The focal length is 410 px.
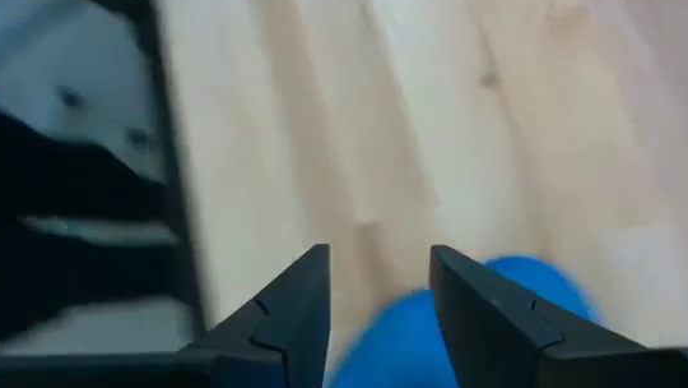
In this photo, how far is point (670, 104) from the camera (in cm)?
17.1

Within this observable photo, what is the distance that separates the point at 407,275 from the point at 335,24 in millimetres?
143

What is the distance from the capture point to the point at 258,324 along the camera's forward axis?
0.209 ft

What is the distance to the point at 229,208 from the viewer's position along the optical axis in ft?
0.805

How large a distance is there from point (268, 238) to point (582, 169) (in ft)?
0.530

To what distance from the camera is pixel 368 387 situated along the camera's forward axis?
17.8cm

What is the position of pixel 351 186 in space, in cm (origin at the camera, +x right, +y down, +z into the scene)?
(0.4, -0.4, 21.9)

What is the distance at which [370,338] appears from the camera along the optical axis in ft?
0.621

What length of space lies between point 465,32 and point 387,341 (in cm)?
15.4

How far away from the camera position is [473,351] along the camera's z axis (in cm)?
8.1

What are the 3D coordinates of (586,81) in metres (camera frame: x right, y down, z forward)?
(0.110, -0.051, 0.184)

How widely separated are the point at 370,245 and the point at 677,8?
0.566 feet

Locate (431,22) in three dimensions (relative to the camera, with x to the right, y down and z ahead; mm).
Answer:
(45, -89, 214)

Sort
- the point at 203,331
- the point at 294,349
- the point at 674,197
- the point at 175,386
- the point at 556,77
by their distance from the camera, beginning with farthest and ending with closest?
1. the point at 203,331
2. the point at 556,77
3. the point at 674,197
4. the point at 294,349
5. the point at 175,386

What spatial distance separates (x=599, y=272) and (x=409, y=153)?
10.0 centimetres

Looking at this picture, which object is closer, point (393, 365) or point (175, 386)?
point (175, 386)

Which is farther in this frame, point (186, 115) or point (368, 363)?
point (186, 115)

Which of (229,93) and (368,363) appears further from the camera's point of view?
(229,93)

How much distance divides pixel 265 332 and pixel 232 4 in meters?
0.253

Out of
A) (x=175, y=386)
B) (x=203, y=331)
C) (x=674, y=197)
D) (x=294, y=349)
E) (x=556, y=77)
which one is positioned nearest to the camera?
(x=175, y=386)

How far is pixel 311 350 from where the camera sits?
74mm

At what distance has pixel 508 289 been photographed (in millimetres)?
79

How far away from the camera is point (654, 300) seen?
166 mm
